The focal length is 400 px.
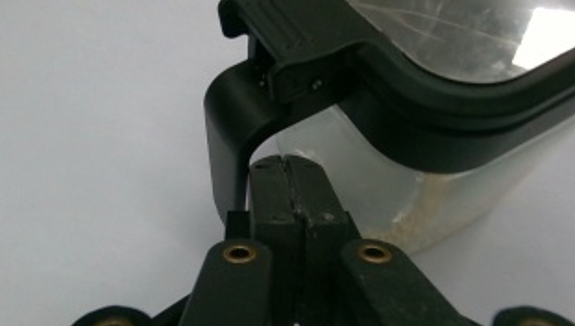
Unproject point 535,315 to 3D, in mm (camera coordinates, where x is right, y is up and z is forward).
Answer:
(35, -22, 60)

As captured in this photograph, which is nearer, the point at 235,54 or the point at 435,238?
the point at 435,238

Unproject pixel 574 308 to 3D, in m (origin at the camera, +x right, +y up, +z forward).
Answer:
(0.090, -0.046, 0.134)

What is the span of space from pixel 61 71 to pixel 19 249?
0.093 m

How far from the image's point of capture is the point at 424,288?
6.2cm

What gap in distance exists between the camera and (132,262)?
5.59 inches

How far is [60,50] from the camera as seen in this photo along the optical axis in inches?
7.83

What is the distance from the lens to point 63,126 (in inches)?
6.84

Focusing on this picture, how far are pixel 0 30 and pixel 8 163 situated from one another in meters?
0.093

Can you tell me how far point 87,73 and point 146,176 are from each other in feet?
0.233

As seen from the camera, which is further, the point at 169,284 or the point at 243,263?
the point at 169,284

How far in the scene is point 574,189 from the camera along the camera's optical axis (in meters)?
0.155

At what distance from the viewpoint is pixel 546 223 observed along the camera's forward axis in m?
0.149

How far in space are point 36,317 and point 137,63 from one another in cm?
12.1

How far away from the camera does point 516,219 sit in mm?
150

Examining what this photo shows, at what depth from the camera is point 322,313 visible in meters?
0.077

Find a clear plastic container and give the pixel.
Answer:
[415,178]

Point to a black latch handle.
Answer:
(230, 123)

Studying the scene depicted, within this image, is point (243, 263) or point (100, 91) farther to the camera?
point (100, 91)
